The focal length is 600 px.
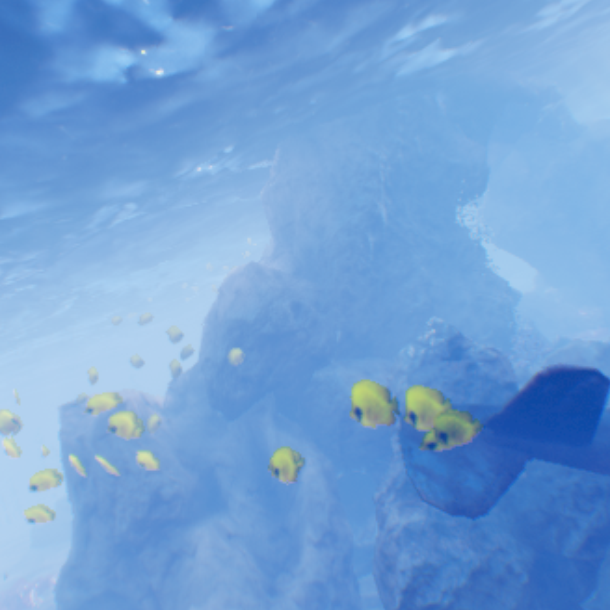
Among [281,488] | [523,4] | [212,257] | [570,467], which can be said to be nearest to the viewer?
[570,467]

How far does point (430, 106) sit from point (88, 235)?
14.6m

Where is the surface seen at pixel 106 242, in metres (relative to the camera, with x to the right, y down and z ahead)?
(-8.61, -2.76, 24.77)

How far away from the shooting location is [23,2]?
885 centimetres

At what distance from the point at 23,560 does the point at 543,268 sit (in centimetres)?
3439

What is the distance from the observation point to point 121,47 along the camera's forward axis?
36.9ft

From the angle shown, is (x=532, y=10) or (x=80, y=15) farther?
(x=532, y=10)

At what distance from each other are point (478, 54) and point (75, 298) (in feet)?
80.6

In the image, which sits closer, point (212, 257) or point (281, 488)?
point (281, 488)

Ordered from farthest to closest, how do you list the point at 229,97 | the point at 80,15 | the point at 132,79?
the point at 229,97 → the point at 132,79 → the point at 80,15

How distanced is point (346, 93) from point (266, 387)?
993 cm

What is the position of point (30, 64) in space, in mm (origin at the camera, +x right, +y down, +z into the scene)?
(-5219, -4588, 10479)

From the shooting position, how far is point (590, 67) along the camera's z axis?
31119 mm

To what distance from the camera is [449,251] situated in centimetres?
2330

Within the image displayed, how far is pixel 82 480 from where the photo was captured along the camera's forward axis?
54.3 ft

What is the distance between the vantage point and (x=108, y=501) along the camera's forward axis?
15.4 meters

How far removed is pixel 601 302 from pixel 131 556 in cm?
2868

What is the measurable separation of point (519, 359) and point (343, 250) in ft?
21.0

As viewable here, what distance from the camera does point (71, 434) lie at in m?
16.2

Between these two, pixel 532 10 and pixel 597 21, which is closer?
pixel 532 10

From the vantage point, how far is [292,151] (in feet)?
69.2

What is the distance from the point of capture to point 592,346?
17.6 m

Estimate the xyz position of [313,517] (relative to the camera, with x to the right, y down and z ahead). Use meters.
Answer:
(0.11, 5.26, 15.53)
